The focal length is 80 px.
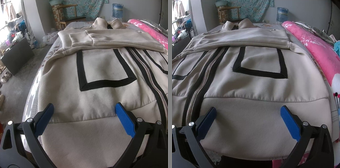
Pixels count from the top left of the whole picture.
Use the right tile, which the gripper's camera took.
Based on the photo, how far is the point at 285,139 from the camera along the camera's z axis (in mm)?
91

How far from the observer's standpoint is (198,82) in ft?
0.45

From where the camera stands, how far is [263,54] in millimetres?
199

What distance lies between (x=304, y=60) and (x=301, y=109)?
139 mm

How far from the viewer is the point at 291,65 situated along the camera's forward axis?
17.9 centimetres

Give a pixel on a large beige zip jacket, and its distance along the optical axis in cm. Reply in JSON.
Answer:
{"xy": [256, 82], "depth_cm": 13.9}

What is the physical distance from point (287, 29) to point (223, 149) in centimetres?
76.3

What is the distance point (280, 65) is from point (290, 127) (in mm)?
140

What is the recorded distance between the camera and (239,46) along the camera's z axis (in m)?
0.23

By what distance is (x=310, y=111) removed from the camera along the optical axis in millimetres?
104

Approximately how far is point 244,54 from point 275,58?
0.269ft

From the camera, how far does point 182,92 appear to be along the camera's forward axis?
11.4cm

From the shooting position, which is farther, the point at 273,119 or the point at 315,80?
the point at 315,80

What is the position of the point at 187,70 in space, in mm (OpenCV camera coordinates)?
(-189, -40, 159)

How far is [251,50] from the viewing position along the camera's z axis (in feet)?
0.70

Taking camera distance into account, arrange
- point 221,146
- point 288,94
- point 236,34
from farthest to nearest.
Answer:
1. point 236,34
2. point 288,94
3. point 221,146

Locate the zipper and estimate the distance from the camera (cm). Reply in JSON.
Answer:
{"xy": [198, 89], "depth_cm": 12.3}

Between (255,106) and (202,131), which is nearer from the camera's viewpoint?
(202,131)

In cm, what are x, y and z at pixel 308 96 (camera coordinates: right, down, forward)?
(9.8, 2.1, 12.2)

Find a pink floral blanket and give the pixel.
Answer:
[326,55]
